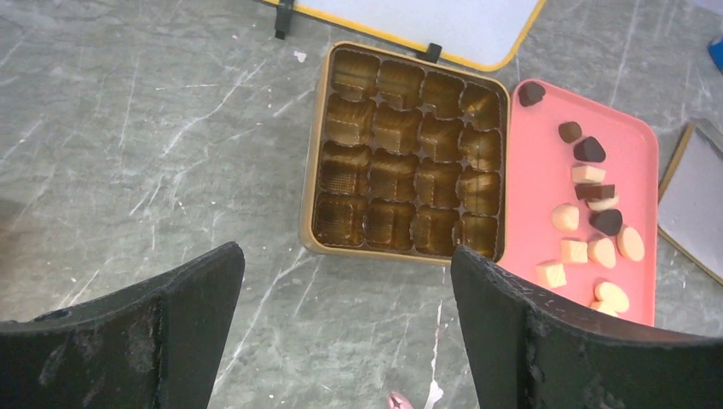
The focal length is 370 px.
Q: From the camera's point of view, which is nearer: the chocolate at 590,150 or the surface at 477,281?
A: The surface at 477,281
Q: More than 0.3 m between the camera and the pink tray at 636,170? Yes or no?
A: Yes
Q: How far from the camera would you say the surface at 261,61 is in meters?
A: ~0.352 m
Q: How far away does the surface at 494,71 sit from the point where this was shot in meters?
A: ~0.428 m
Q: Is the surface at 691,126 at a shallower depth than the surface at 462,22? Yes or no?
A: No
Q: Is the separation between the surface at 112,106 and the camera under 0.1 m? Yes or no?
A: No
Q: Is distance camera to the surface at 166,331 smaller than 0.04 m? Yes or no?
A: No
